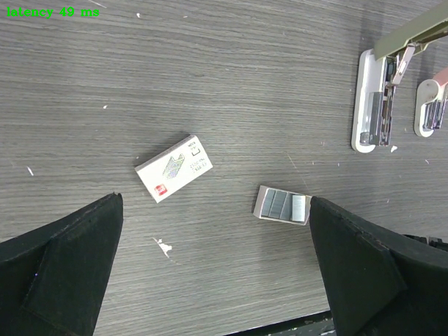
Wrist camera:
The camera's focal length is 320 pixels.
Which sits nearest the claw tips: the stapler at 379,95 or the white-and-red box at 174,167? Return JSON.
{"result": "white-and-red box"}

